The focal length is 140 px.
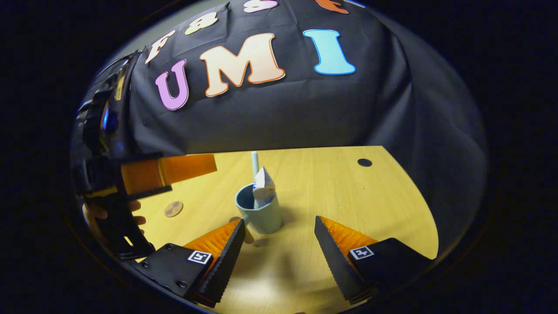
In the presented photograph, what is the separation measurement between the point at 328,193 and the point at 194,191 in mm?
441

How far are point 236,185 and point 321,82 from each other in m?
0.525

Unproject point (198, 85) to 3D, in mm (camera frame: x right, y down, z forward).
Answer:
(-386, -407, 486)

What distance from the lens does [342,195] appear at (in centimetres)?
31.3

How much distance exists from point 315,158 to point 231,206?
34.7 cm

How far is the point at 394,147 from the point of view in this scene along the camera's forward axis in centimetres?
52.3

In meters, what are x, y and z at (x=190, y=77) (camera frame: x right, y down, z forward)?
(-0.429, -0.457, 0.449)

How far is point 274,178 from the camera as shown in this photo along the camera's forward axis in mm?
435

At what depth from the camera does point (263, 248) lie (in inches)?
8.66

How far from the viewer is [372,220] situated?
0.727ft

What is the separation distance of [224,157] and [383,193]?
677 millimetres

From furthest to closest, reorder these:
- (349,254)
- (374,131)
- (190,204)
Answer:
(374,131)
(190,204)
(349,254)

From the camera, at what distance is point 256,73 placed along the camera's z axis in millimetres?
452

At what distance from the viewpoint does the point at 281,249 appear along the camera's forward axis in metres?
0.214

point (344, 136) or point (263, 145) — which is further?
point (263, 145)

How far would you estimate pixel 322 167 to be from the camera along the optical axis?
0.442 m

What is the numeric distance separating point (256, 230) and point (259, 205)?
0.085 meters

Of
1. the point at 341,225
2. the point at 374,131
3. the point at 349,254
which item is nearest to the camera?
the point at 349,254

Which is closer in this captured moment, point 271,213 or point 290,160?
point 271,213

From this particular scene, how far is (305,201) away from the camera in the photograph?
0.320 metres

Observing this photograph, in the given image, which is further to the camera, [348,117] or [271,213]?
[348,117]

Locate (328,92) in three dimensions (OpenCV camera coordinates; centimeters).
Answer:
(19.1, -30.2, 45.8)

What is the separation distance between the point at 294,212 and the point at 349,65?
2.008ft
